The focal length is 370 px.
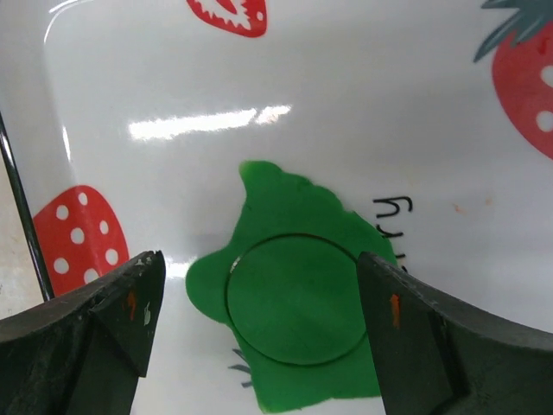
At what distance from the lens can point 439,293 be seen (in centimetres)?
10.2

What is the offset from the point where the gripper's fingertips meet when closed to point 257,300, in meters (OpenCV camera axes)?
(-0.002, 0.021, 0.024)

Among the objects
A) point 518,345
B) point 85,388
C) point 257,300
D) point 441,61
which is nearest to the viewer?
point 518,345

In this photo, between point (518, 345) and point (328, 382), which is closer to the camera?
point (518, 345)

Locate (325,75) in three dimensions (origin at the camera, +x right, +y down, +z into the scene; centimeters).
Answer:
(2.0, -5.4, 15.4)

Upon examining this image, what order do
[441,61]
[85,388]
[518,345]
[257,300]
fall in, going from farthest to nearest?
[257,300] → [441,61] → [85,388] → [518,345]

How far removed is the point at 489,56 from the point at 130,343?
0.166 m

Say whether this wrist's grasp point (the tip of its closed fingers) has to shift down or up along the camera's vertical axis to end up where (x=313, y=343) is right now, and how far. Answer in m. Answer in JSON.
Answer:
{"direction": "down", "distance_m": 0.042}

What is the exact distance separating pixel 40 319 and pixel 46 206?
4.25 inches

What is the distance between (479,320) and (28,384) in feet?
0.302

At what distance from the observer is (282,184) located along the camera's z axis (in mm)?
162

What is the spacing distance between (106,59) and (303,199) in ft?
0.345

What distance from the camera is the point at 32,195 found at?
16.7 cm

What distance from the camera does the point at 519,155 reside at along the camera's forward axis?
0.499ft

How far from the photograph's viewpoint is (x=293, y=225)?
16.4cm

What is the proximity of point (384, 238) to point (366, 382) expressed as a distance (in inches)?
2.78

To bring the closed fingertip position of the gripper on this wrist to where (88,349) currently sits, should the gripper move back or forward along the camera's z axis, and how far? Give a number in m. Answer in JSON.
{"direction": "back", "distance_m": 0.062}

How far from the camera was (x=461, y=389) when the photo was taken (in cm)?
7.2

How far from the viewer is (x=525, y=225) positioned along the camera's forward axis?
0.157 meters

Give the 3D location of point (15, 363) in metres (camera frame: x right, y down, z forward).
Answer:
(-0.044, 0.026, 0.061)

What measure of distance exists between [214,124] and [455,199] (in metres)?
0.107

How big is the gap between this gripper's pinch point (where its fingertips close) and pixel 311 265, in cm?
2.9

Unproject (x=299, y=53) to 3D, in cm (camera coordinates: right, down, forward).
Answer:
(0.9, -6.3, 15.3)

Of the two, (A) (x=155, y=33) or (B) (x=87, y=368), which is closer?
(B) (x=87, y=368)

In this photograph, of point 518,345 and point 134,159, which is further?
point 134,159

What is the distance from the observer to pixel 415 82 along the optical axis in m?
0.151

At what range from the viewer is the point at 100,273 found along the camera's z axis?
18.0 centimetres
